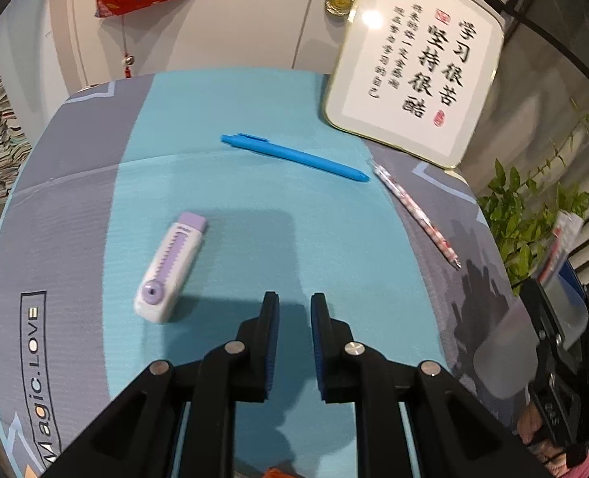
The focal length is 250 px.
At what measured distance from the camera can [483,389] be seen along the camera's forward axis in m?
0.15

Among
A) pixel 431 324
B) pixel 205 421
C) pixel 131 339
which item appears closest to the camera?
pixel 205 421

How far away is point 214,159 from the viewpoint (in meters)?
0.20

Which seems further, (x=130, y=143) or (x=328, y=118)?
(x=328, y=118)

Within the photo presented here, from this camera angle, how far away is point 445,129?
24.0 centimetres

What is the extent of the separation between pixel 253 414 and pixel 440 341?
0.508 ft

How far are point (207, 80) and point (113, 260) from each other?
0.827 ft

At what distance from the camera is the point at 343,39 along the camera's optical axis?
19.4 centimetres

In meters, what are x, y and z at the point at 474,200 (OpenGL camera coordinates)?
(0.237, 0.051, -0.261)

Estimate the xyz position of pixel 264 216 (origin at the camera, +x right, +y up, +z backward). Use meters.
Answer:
(-0.023, 0.017, -0.188)

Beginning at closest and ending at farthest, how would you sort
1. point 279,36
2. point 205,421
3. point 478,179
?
point 205,421 < point 279,36 < point 478,179

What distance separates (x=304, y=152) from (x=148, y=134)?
0.529 feet

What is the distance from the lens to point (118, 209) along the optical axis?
0.537ft

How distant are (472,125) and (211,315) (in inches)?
13.68

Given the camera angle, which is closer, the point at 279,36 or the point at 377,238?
the point at 377,238

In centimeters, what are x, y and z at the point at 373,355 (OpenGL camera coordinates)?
(2.6, -3.8, -7.2)

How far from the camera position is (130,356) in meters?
0.12

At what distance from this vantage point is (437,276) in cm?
19.7

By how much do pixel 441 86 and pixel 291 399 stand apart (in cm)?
33.4

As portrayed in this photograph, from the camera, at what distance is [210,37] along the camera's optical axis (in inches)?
14.55

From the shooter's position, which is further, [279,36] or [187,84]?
[279,36]

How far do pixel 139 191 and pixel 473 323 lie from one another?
322 millimetres

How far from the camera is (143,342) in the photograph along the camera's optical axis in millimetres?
128
